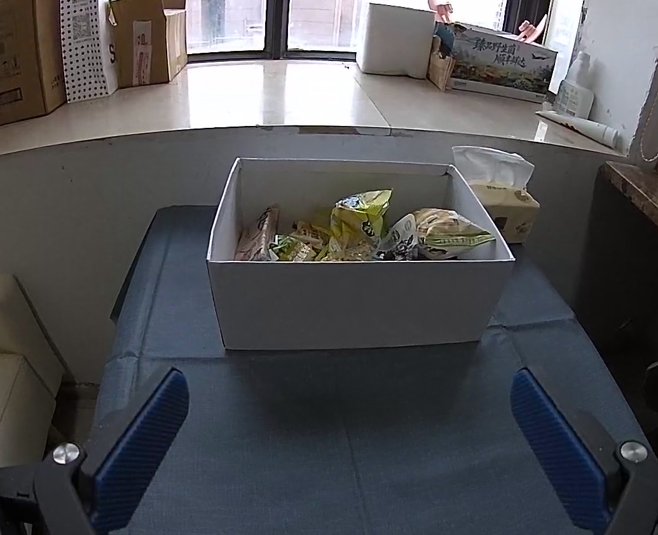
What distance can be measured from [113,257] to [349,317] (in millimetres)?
506

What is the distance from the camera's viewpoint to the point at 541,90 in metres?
0.835

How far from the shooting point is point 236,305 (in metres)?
0.355

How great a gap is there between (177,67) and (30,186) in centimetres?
46.3

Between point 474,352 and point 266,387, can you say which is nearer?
point 266,387

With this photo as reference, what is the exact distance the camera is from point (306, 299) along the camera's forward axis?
35.5 cm

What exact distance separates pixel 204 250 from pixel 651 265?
119.9cm

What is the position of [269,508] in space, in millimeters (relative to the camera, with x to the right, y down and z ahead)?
(-52, 198, 276)

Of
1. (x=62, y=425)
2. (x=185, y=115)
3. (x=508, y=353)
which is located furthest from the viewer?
(x=62, y=425)

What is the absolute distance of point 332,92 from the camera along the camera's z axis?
70.5 cm

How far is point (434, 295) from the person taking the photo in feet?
1.197

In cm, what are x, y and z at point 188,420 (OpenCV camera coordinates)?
(-13.3, 14.3, 33.1)

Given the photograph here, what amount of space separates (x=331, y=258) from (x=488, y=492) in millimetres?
290

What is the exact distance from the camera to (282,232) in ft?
1.773

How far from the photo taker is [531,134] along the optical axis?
63.4 cm

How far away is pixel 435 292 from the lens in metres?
0.362

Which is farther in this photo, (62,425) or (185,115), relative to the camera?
(62,425)

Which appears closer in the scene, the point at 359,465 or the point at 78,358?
the point at 359,465

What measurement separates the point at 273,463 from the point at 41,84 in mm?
807

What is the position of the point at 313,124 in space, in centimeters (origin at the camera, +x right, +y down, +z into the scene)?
(-2.5, -21.4, 56.0)

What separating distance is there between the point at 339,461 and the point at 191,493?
13.3 cm

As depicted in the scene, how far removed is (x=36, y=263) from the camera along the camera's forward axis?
2.059 ft

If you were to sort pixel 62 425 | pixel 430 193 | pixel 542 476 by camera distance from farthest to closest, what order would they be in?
pixel 62 425
pixel 430 193
pixel 542 476
